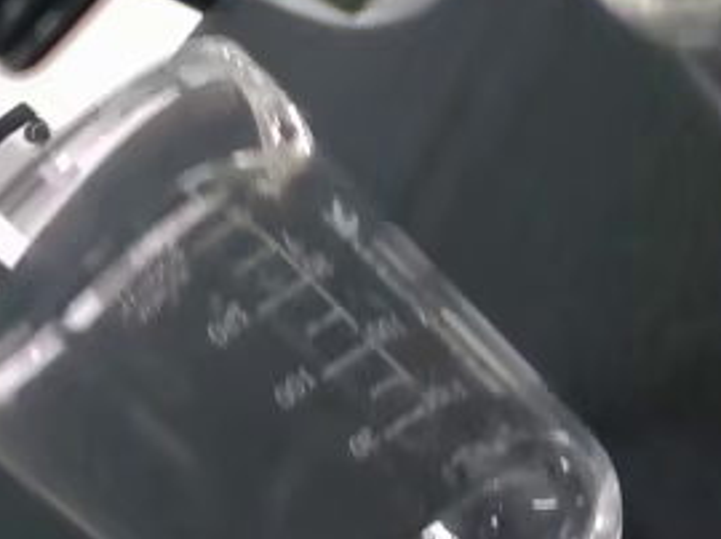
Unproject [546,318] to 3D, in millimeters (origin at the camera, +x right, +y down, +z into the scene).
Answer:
(37, 10, 321)

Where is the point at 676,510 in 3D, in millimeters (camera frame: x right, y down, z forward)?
(49, 38, 253)

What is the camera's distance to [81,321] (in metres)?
0.223

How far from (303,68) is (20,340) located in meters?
0.330

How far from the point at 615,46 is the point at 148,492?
0.187 m

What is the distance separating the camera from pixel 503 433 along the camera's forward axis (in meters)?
0.281

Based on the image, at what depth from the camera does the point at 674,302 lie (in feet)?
0.964

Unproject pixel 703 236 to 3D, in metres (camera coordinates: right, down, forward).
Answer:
(0.064, -0.006, 0.302)

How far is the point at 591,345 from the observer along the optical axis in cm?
30.3

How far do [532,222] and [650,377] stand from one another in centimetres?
7.8

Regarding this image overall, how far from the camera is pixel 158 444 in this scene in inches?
9.72

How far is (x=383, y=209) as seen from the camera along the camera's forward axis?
0.416 meters

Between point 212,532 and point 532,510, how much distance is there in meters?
0.052

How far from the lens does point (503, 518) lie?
277 mm

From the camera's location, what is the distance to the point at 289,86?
543 millimetres

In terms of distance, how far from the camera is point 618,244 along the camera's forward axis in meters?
0.322

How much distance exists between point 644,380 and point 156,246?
3.86 inches
